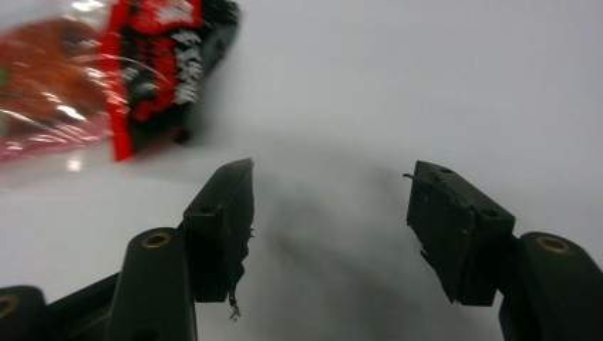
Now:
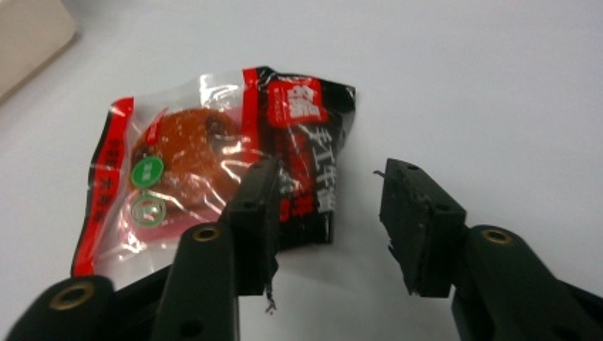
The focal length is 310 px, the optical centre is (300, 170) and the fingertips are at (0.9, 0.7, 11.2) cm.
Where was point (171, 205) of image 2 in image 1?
[16, 118]
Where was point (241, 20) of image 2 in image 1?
out of view
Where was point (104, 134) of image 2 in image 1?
out of view
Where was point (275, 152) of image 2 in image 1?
[135, 55]
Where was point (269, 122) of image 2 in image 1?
[133, 28]
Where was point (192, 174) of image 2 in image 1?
[40, 84]
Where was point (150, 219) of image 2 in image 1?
out of view
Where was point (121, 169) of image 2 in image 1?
out of view
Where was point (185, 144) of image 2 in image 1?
[33, 54]
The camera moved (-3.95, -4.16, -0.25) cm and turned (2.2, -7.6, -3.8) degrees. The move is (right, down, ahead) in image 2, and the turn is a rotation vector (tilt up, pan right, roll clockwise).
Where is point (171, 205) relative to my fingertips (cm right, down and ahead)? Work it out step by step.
In image 1: (16, 118)
Lens distortion: small
With the camera's turn undone = (16, 118) rotated by (-2.2, 7.6, 3.8) degrees = (88, 119)
Disparity in y = 119 - 205 = -86 px
Pixels from centre = 119 - 170 = -51 px
Depth = (focal length * move down - pixels from centre * move ahead) / disparity = (310 * (-4.16) - (-51) * (-0.25)) / (-86) = (-1289.6 - 12.75) / (-86) = -1302.35 / (-86) = 15.1 cm
Right of the camera = (x - centre x) * depth / focal length = (171 - 300) * 15.1 / 310 = -6.3 cm
Down from the camera = (y - centre y) * depth / focal length = (205 - 170) * 15.1 / 310 = 1.7 cm
Offset = (right, down, depth) - fingertips = (-6.3, 1.7, 15.1) - (0.9, 0.7, 11.2) = (-7.2, 1.0, 3.9) cm
Between the fingers? no
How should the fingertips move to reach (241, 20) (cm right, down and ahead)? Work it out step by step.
In image 1: out of view, so can't triangulate
Estimated depth ~ 25.4 cm
Right of the camera = (x - centre x) * depth / focal length = (241 - 300) * 25.4 / 310 = -4.8 cm
Down from the camera = (y - centre y) * depth / focal length = (20 - 170) * 25.4 / 310 = -12.3 cm
Offset = (right, down, depth) - fingertips = (-4.8, -12.3, 25.4) - (0.9, 0.7, 11.2) = (-5.7, -13.0, 14.2) cm
Between the fingers? no
